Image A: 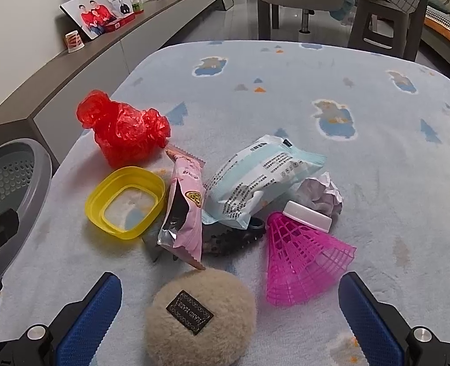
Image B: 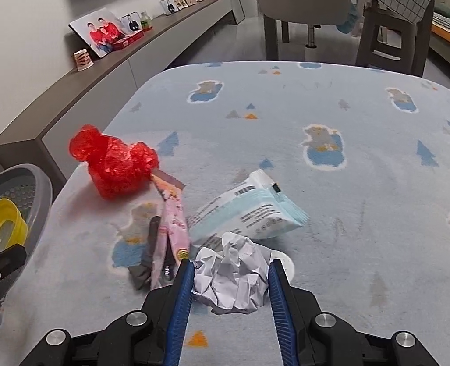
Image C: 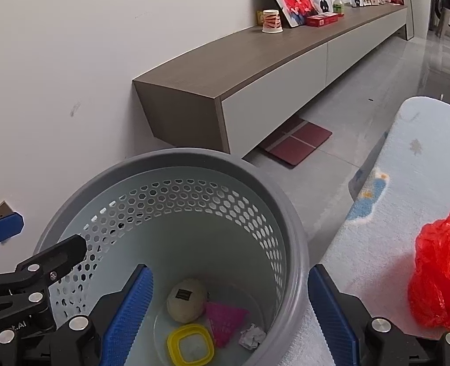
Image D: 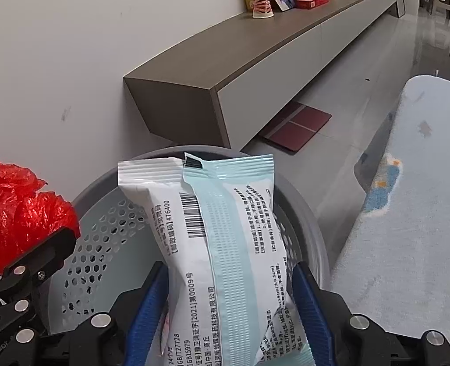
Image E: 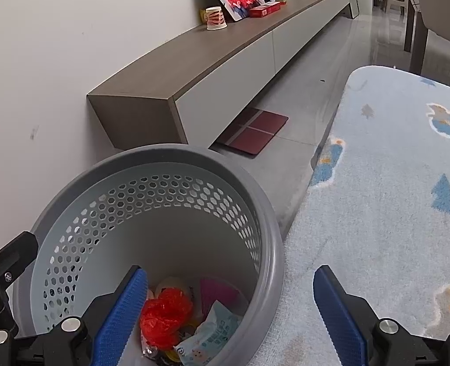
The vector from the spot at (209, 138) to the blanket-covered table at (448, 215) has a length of 583 millimetres.
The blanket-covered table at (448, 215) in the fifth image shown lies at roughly 190 millimetres from the camera.
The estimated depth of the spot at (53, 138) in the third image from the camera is 577 millimetres.
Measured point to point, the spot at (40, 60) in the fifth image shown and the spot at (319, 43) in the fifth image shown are 1792 millimetres apart.
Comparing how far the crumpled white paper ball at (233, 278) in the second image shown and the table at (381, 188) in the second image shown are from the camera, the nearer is the crumpled white paper ball.
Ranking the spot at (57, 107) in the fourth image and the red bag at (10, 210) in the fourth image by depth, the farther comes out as the spot at (57, 107) in the fourth image.
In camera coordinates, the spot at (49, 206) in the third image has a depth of 629 millimetres.
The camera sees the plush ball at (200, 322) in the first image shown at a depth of 135 millimetres.
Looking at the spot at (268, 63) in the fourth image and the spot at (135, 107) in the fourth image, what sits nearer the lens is the spot at (268, 63) in the fourth image.
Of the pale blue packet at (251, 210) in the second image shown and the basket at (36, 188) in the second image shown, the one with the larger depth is the basket.
